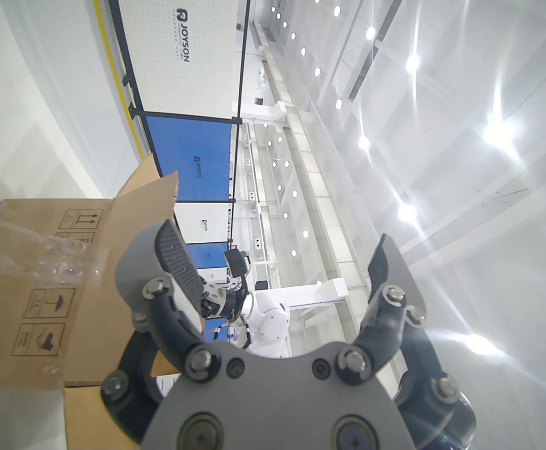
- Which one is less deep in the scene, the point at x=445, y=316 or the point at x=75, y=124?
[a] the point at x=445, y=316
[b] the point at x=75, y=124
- b
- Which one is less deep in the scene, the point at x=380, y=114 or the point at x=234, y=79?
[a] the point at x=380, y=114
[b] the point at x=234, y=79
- b
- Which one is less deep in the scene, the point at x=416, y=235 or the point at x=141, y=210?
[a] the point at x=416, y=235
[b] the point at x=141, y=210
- b
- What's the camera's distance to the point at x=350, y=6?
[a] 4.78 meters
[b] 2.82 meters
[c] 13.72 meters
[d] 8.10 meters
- a
